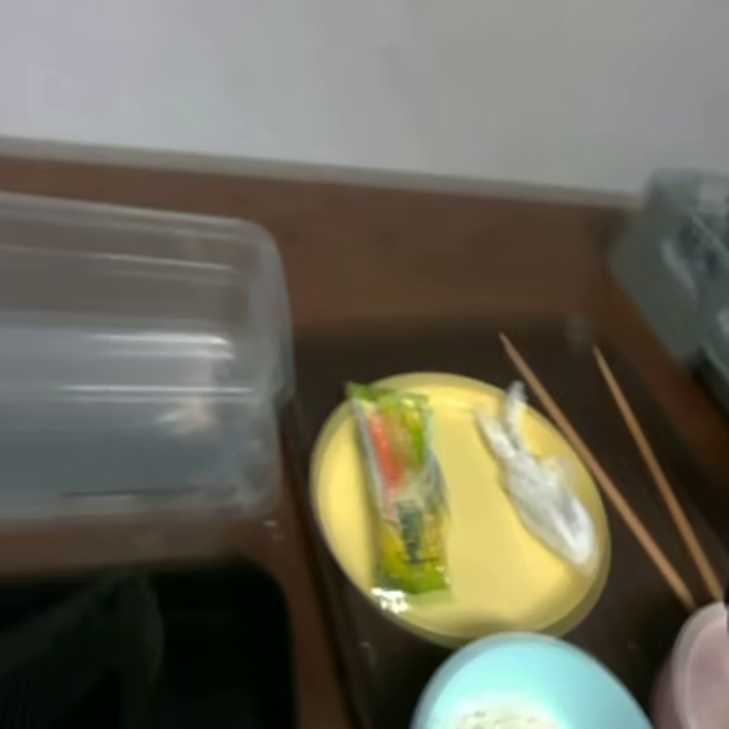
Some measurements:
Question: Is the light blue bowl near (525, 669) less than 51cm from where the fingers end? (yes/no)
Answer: yes

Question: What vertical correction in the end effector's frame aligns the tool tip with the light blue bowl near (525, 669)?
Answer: 20.2cm down

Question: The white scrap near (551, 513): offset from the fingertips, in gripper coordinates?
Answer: 6.9cm right, then 18.6cm down, then 25.1cm forward

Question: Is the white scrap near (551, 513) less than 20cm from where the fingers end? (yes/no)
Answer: no

